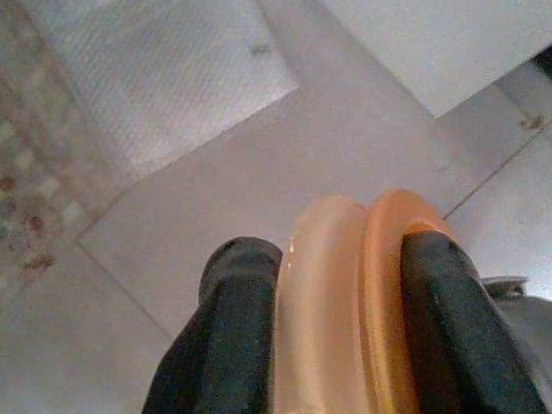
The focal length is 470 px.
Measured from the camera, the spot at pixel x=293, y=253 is 84 millimetres away.
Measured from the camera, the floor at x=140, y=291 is 653 millimetres away.
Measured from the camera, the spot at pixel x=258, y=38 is 612 millimetres away.
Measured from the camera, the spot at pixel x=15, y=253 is 665 millimetres away.
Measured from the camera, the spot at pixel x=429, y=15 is 407 millimetres away.
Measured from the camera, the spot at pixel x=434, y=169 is 599 millimetres away.
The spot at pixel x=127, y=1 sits 623 millimetres from the camera.
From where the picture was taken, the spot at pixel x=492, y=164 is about 590 millimetres away.
